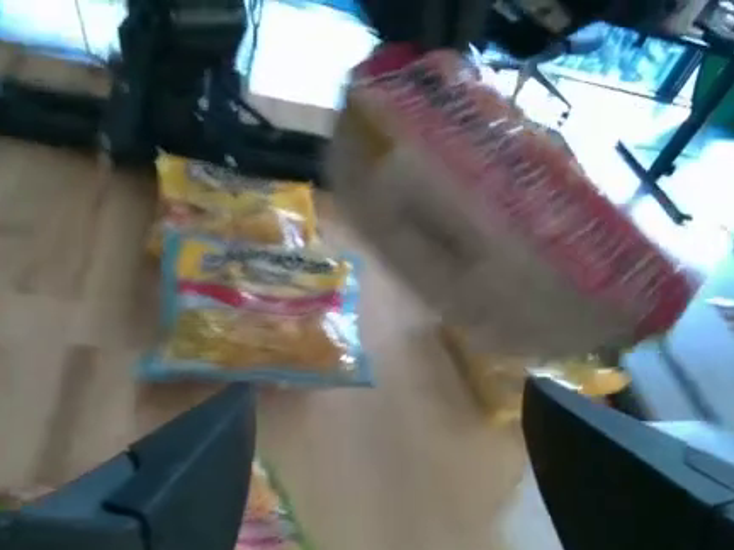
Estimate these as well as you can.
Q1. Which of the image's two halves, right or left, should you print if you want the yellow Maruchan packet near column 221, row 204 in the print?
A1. left

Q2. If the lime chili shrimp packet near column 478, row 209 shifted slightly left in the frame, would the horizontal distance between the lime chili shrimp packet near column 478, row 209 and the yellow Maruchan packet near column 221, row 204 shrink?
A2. yes

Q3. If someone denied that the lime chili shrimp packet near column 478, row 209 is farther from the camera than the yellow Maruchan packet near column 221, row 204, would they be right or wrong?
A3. right

